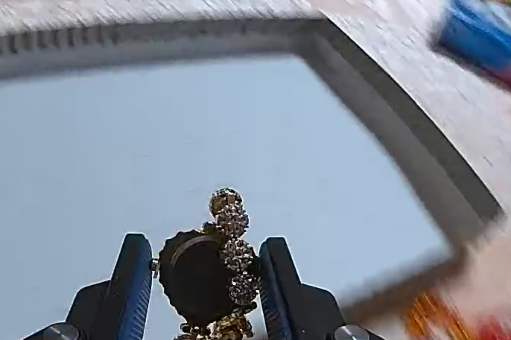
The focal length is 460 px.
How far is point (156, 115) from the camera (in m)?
0.296
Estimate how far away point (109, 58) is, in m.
0.311
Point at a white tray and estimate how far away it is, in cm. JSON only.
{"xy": [28, 151], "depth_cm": 25.5}
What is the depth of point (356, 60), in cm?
34.4
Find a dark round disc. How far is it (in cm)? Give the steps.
Pixel: (194, 275)
Opposite edges: (164, 289), (225, 267)
Span in the image = √((225 - 164)² + (289 - 267)²) = 65 px
Actual span ≈ 1.7 cm
Depth = focal length · actual span / span in the image = 460 · 1.7 / 65 = 12.0 cm
